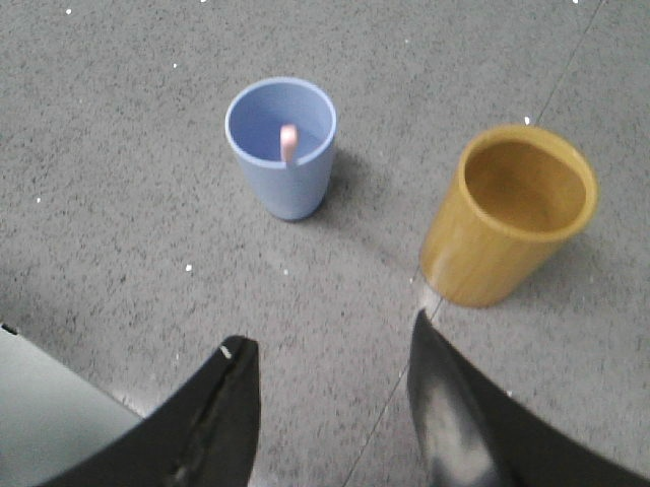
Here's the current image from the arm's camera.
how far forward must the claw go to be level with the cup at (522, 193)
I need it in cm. Roughly 24.8 centimeters ahead of the tips.
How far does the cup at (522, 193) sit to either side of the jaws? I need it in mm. My estimate is 138 millimeters right.
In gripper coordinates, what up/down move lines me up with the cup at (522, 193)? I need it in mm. The gripper should go 29 millimeters down.
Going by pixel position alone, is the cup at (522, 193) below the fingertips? No.
